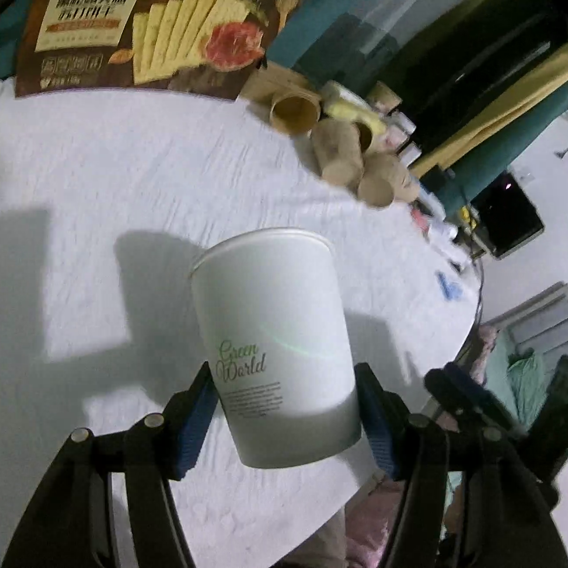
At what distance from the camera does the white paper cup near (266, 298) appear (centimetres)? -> ~8.8 cm
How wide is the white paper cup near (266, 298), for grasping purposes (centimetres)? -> ~5.3 cm
